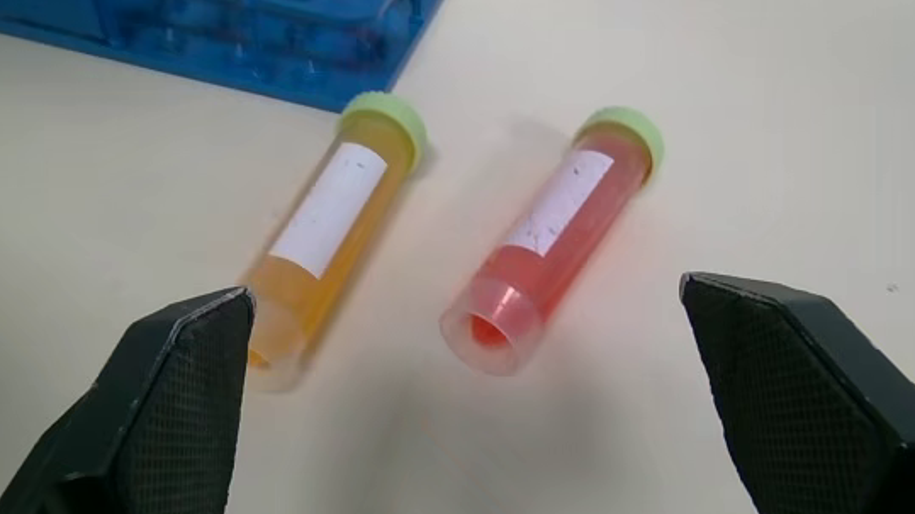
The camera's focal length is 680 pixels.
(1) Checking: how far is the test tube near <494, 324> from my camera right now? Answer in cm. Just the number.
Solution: 19.5
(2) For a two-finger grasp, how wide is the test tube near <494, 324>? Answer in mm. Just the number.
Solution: 24
